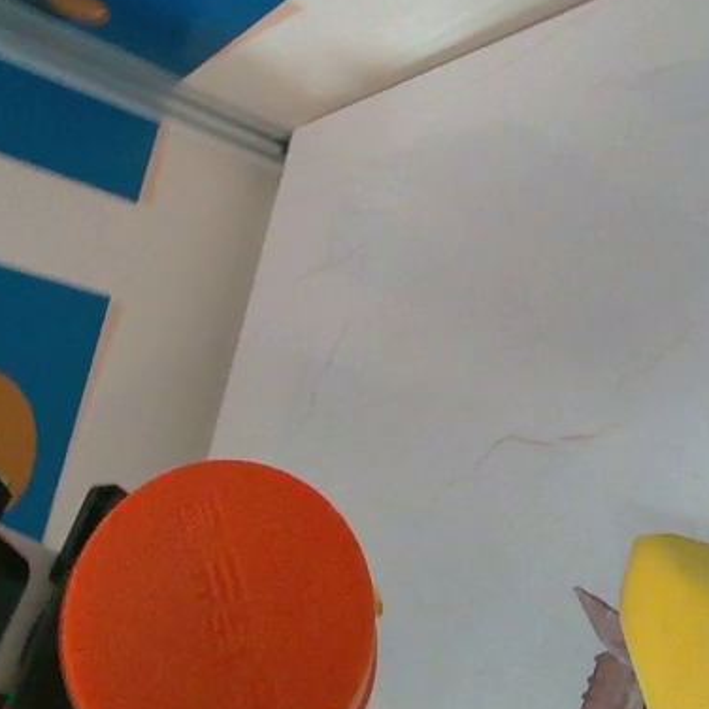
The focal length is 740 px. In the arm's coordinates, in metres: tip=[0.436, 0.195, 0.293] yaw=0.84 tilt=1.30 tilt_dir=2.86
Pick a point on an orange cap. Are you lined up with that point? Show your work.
Orange cap: at (219, 630)
Spot straight below the gripper: right of the picture
Error right in the picture ≈ -0.021 m
Error up in the picture ≈ -0.004 m
Picture right, in the arm's axes = (cos(yaw), sin(yaw)) = (cos(0.84), sin(0.84)) = (0.667, 0.745)
Picture up, in the arm's axes = (-sin(yaw), cos(yaw)) = (-0.745, 0.667)
Move = error right × picture right + error up × picture up = -0.021 × (0.667, 0.745) + (-0.004) × (-0.745, 0.667) = (-0.011, -0.018) m
New position = tip + move = (0.436, 0.195) + (-0.011, -0.018) = (0.425, 0.177) m
Distance to move = √((-0.011)² + (-0.018)²) = 0.021 m
Lined up (within 0.02 m)? 0.021 ≥ 0.02, so no
